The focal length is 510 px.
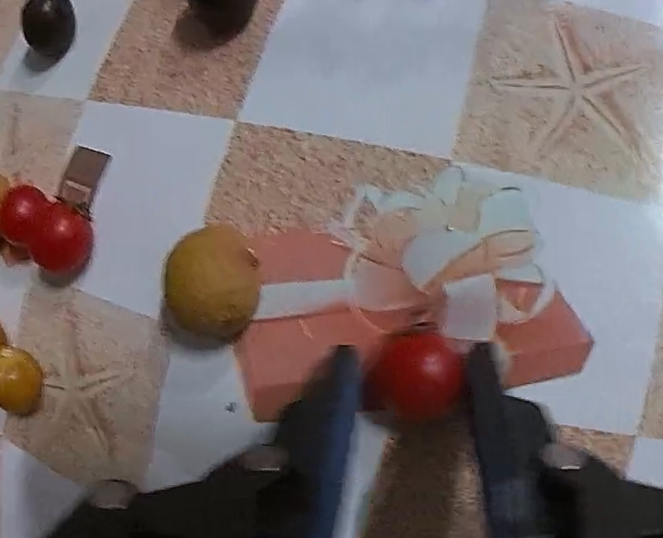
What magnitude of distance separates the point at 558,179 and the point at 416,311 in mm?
54

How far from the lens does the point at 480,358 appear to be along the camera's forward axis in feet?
0.373

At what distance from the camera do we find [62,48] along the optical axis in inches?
6.74

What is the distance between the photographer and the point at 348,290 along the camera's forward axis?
0.137 m

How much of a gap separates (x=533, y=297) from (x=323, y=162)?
0.228 ft

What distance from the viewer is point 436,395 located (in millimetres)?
112

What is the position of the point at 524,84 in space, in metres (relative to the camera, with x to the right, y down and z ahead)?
(0.056, -0.054, 0.135)

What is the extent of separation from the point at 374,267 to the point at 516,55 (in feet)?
0.252

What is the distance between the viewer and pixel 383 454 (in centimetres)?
12.8

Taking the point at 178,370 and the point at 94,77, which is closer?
the point at 178,370

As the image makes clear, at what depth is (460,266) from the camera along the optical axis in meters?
0.131

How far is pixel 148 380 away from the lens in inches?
5.72

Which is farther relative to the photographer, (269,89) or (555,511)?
(269,89)

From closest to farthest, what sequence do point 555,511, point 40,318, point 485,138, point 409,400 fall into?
point 555,511, point 409,400, point 485,138, point 40,318

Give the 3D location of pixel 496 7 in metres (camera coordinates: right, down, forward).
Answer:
(0.050, -0.083, 0.141)

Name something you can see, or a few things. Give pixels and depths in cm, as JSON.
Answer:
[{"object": "red cherry tomato", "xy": [419, 375], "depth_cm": 11.2}, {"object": "tan round fruit", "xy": [212, 282], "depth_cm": 12.1}]

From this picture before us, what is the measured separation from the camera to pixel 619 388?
118 mm

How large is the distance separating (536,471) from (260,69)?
13.7 cm
